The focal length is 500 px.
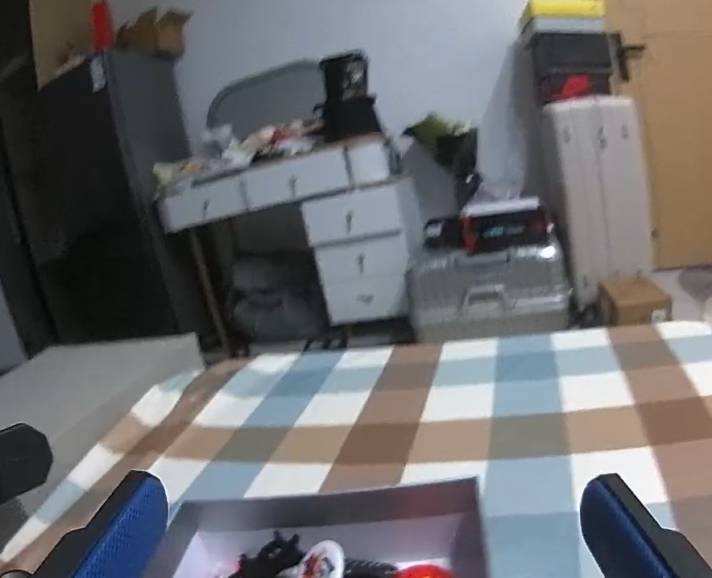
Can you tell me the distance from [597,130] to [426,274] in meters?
0.702

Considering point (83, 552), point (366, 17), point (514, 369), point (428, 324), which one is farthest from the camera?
point (366, 17)

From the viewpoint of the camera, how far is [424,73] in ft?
6.213

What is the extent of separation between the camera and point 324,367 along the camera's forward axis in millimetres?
596

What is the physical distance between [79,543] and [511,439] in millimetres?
352

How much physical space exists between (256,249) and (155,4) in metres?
1.408

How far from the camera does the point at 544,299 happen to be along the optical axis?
1.344 metres

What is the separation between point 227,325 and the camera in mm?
2135

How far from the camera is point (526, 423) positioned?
384 mm

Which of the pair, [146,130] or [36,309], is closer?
[146,130]

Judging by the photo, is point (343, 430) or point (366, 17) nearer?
point (343, 430)

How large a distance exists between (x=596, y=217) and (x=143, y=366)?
1.355 metres

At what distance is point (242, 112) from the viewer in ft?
6.827

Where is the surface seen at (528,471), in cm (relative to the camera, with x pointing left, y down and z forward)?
(-12.5, 13.0, 32.6)

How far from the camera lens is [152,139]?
1.981 m

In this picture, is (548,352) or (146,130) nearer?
(548,352)

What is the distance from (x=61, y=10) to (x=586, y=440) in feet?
9.369

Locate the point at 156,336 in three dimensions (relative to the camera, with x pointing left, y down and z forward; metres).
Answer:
(0.881, 0.199, 2.064)

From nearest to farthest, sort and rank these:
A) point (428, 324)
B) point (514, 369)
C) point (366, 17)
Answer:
point (514, 369) → point (428, 324) → point (366, 17)

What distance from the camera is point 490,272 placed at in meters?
1.372

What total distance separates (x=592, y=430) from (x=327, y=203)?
1.436 m

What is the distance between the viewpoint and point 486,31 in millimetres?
1774

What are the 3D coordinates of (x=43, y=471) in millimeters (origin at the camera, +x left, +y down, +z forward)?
(91, 50, 115)
